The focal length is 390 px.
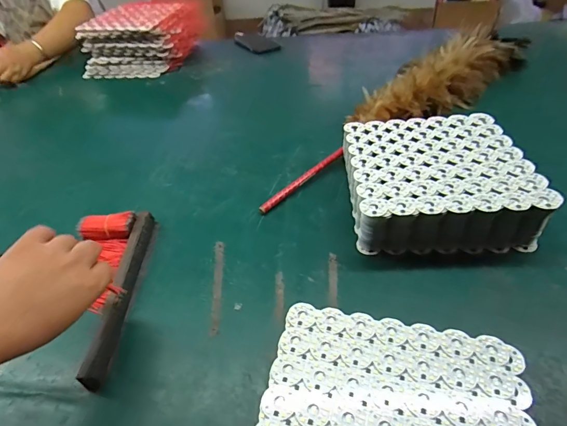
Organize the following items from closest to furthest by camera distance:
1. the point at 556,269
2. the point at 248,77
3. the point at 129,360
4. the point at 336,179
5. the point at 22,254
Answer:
the point at 22,254
the point at 129,360
the point at 556,269
the point at 336,179
the point at 248,77

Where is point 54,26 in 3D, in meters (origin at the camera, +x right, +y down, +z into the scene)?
(-0.649, -0.530, 1.095)

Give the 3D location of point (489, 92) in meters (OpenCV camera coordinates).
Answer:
(0.462, -0.270, 0.866)

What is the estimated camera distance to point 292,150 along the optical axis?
0.683 m

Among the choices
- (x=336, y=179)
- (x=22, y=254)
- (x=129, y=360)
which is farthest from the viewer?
(x=336, y=179)

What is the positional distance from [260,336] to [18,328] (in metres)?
0.213

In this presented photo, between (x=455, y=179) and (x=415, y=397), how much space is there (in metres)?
0.255

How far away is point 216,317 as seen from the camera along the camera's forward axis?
1.406 feet

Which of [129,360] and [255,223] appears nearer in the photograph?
[129,360]

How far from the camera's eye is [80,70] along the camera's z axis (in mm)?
1028

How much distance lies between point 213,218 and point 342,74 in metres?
0.556

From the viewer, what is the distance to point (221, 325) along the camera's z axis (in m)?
0.419

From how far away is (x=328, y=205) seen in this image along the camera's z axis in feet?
1.812

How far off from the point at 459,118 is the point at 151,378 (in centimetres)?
53.5

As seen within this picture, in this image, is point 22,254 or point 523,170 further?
point 523,170

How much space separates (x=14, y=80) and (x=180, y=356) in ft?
3.229

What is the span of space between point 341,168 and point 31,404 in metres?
0.479

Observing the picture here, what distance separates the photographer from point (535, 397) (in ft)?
1.103

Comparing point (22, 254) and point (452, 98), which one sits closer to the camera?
point (22, 254)

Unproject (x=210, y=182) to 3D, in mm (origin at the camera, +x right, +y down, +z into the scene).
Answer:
(-118, -50, 620)

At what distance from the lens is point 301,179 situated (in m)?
0.586

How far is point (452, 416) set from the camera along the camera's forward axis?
0.328m

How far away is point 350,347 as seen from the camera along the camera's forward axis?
0.382 metres
